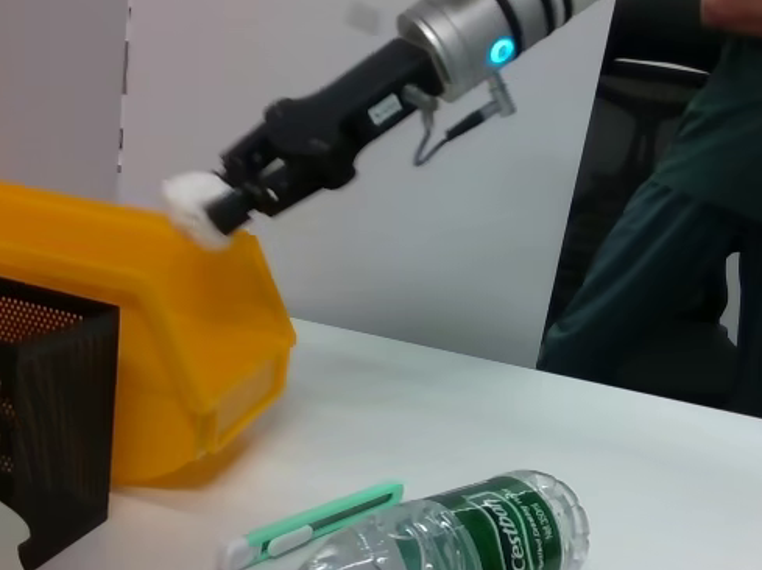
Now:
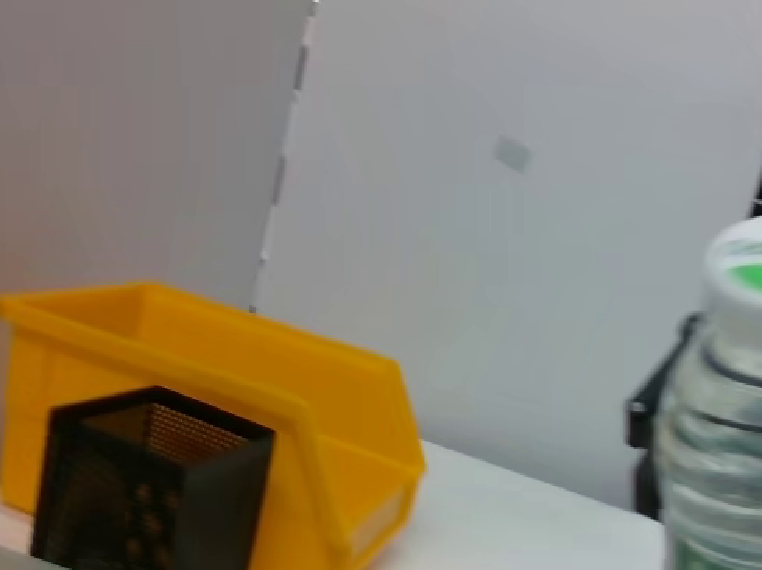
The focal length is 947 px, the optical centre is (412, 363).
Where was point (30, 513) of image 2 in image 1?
out of view
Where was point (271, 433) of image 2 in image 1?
[116, 310]
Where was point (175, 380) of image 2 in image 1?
[11, 269]
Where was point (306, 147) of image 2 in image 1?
[146, 28]
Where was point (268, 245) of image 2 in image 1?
[122, 136]
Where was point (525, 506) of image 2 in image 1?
[408, 371]
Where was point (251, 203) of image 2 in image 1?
[96, 92]
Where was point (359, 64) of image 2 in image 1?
out of view
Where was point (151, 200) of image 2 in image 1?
out of view
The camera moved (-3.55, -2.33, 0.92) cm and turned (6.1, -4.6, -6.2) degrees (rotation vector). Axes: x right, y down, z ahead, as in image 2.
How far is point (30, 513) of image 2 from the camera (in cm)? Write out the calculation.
In image 1: out of view, so can't triangulate
Depth: about 53.1 cm
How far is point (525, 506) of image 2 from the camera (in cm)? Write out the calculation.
In image 1: (408, 371)
Lens distortion: small
With the camera's turn undone = (408, 371) rotated by (-6.1, 4.6, 6.2) degrees = (478, 476)
Disparity in x = 478 - 525 = -47 px
Pixels from centre = 478 - 412 = 66 px
Depth = (focal length * move right - pixels from centre * move ahead) / disparity = (947 * (-3.55) - 66 * 0.92) / (-47) = (-3361.85 - 60.72) / (-47) = -3422.57 / (-47) = 72.8 cm
